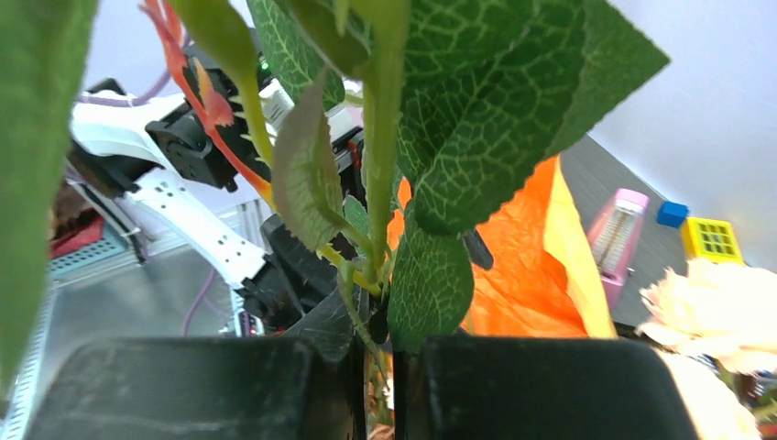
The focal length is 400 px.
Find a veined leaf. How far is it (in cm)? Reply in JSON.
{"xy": [432, 288], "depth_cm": 8.5}
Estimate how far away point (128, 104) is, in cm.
40.0
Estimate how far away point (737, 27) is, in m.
0.58
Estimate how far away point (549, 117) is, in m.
0.07
